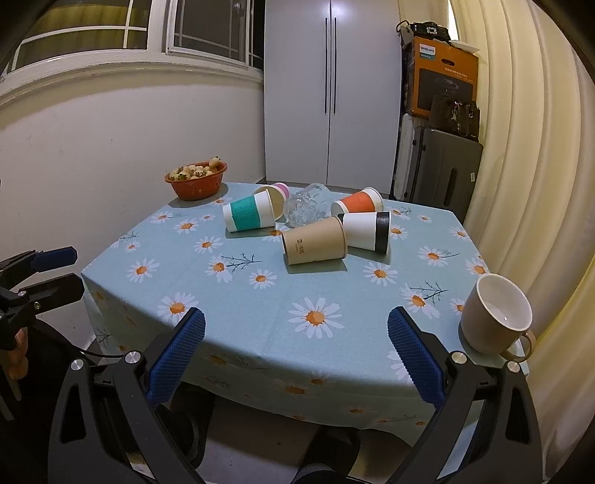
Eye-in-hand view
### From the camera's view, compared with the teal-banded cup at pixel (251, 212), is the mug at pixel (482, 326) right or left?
right

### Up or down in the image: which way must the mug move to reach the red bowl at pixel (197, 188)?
up

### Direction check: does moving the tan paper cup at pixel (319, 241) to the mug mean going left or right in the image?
right

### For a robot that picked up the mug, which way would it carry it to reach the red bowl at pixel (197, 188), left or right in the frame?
left

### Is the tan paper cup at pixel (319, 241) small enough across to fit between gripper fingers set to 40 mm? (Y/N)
N

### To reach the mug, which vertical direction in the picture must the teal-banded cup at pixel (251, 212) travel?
down

